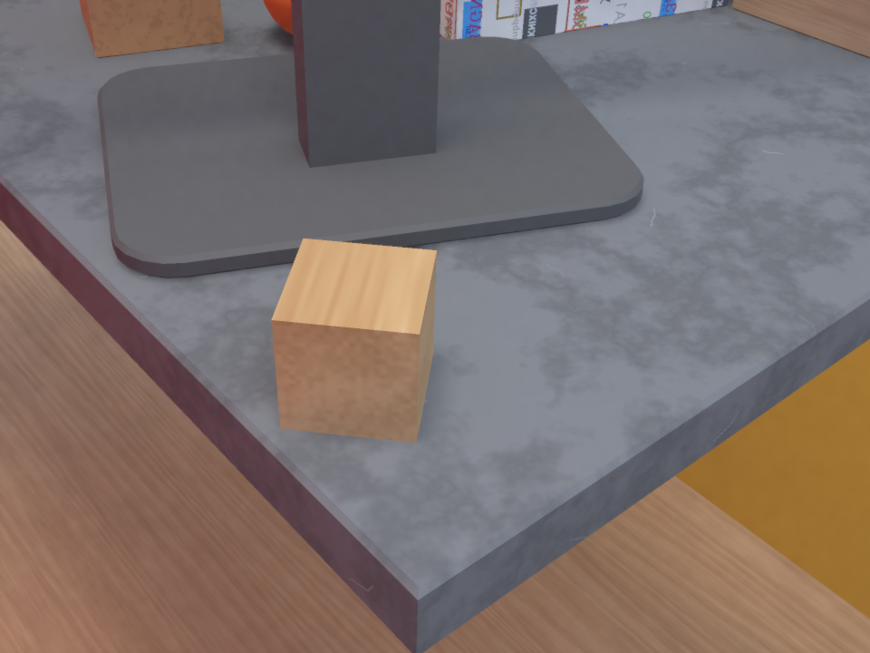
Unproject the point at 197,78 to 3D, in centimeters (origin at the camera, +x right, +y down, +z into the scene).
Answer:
(-11.4, -11.8, 51.2)

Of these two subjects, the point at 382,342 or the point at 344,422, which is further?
the point at 344,422

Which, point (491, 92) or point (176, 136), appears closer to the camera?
point (176, 136)

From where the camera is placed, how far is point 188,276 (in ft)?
1.314

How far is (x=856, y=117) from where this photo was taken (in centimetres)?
52.3

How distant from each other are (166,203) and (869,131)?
32.8 cm

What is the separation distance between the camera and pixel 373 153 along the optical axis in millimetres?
454

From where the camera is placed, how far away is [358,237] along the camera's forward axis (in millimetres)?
412

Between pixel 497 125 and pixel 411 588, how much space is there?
25.2cm

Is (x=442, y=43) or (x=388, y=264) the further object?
(x=442, y=43)

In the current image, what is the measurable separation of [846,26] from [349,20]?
0.306 metres

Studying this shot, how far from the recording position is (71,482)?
1424 millimetres

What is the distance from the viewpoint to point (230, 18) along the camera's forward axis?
595 millimetres

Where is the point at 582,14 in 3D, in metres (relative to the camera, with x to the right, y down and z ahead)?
(0.081, -0.172, 0.591)

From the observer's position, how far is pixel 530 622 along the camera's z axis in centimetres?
127.1

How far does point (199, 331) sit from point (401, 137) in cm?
13.1

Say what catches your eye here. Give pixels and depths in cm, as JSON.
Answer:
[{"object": "block", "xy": [355, 339], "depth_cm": 31.4}]

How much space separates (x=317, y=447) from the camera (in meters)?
0.334
